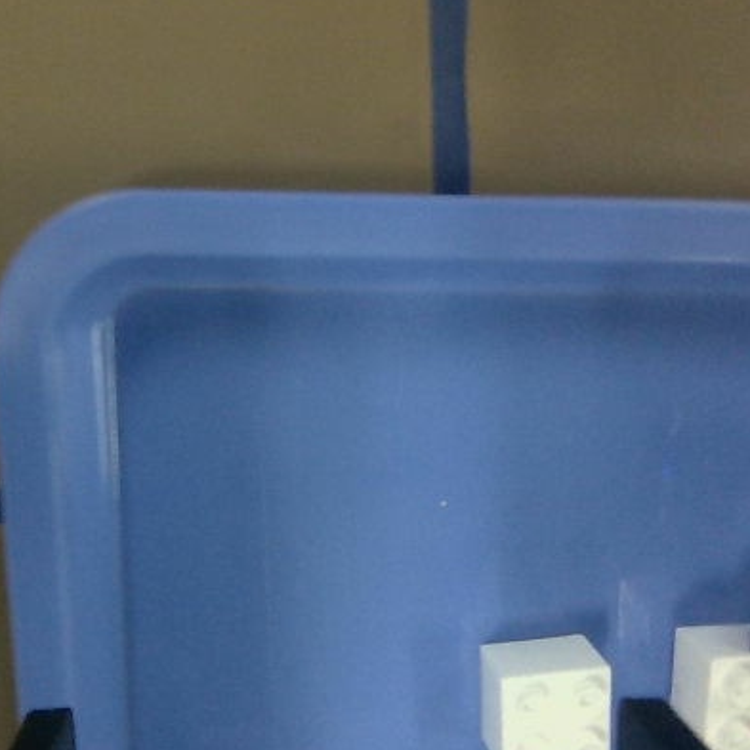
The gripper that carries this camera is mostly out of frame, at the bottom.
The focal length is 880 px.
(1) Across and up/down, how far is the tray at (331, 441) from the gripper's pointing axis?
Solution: Right 0.005 meters, up 0.035 meters.
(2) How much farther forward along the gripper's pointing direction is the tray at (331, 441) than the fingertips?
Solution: About 0.107 meters.
